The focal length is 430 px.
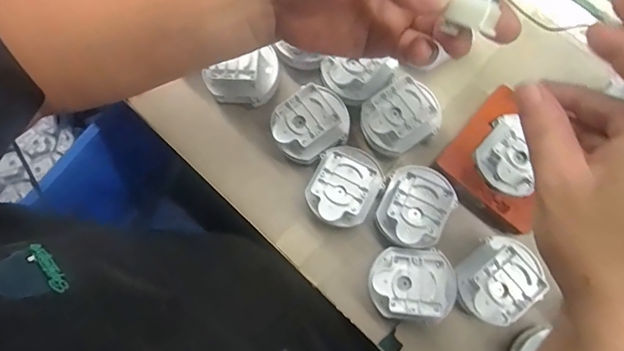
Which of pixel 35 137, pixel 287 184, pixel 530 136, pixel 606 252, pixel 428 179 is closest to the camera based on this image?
pixel 606 252

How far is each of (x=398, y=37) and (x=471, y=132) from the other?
15.2 cm

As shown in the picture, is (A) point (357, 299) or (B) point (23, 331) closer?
(B) point (23, 331)

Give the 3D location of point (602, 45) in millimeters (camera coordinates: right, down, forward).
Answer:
(162, -73, 240)

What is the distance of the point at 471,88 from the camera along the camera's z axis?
41.8cm

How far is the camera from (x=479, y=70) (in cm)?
41.6

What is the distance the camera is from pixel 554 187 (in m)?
0.208

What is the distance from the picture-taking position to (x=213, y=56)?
1.002 feet

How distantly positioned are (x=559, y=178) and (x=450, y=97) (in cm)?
22.8

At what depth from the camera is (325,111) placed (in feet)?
1.217

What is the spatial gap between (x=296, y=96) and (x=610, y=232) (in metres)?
0.254

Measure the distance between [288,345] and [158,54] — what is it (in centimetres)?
23.4

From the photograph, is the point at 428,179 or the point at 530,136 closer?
the point at 530,136

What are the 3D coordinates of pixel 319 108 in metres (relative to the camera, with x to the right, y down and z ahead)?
(0.006, -0.057, 0.372)

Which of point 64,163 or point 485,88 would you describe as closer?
point 485,88

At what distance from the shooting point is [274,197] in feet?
1.357

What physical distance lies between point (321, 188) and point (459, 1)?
7.34 inches

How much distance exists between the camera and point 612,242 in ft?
0.612

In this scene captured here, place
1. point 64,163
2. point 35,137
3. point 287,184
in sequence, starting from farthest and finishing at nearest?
point 35,137 > point 64,163 > point 287,184

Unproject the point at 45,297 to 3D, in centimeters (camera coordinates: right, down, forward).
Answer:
(-12.9, 5.9, 20.9)

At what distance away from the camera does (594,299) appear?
7.57 inches

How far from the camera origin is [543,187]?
0.213 meters

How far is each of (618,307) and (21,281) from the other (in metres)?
0.271
